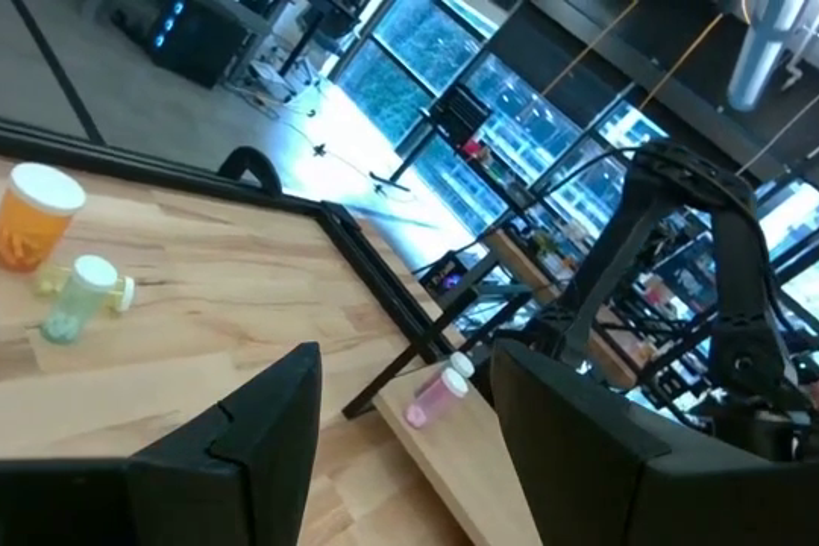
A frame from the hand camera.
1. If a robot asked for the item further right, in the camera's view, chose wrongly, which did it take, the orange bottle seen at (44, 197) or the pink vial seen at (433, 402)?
the orange bottle
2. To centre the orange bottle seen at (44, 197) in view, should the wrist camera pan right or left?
left
